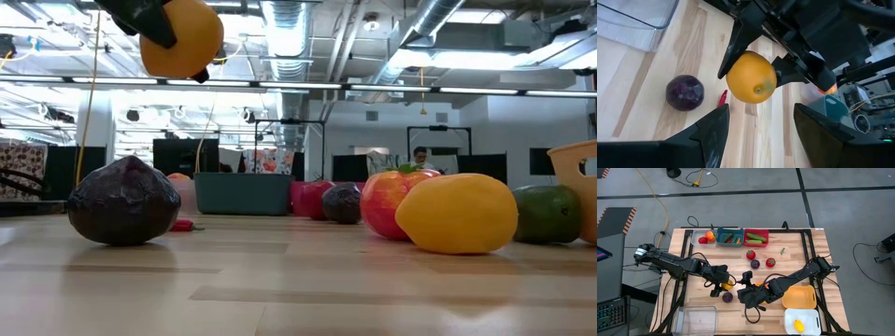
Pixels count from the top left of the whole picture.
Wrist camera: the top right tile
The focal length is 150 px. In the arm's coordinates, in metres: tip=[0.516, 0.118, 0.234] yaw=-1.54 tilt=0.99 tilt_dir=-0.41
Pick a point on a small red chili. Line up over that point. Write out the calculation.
Small red chili: pixel (722, 97)
Going straight down, the gripper lands at: (686, 145)
Error right in the image ≈ 0.056 m
Error up in the image ≈ 0.103 m
Image right, in the arm's axes = (cos(yaw), sin(yaw)) = (cos(-1.54), sin(-1.54)) = (0.031, -1.000)
Image up, in the arm's axes = (-sin(yaw), cos(yaw)) = (1.000, 0.031)
Move = error right × image right + error up × image up = 0.056 × (0.031, -1.000) + 0.103 × (1.000, 0.031) = (0.105, -0.053) m
New position = tip + move = (0.516, 0.118) + (0.105, -0.053) = (0.621, 0.065) m
Distance to move = √(0.105² + (-0.053)²) = 0.118 m
Already lined up (within 0.02 m)? 0.118 ≥ 0.02, so no
